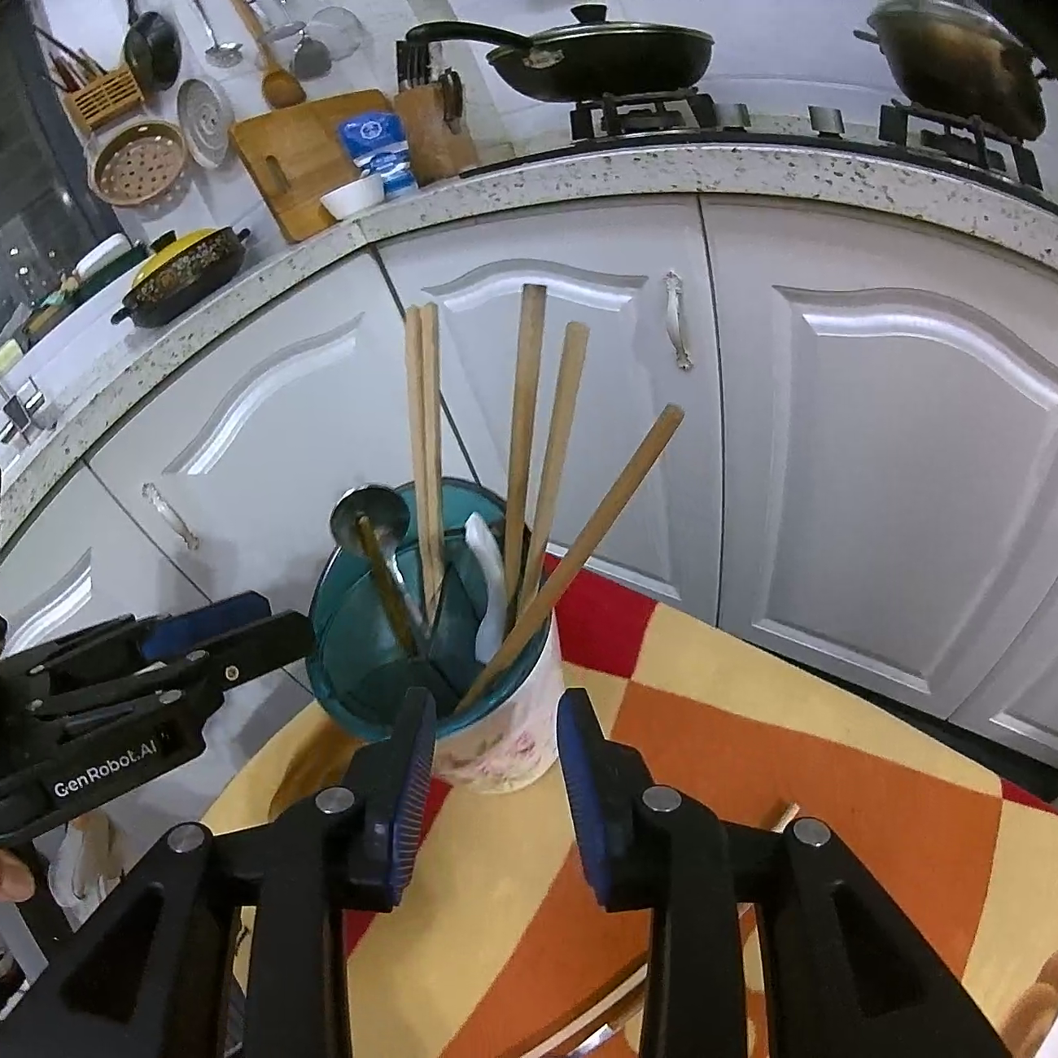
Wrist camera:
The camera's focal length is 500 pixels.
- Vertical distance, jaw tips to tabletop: 0.163 metres
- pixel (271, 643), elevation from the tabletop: 0.172 metres
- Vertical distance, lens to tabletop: 0.277 metres
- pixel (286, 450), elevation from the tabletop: 0.045 metres
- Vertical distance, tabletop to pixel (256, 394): 0.133 metres
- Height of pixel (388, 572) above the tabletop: 0.115 metres
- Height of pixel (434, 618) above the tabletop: 0.087 metres
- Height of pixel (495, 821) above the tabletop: 0.000 metres
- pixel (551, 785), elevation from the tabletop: 0.000 metres
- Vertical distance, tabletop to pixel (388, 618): 0.095 metres
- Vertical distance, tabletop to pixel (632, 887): 0.192 metres
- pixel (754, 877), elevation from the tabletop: 0.190 metres
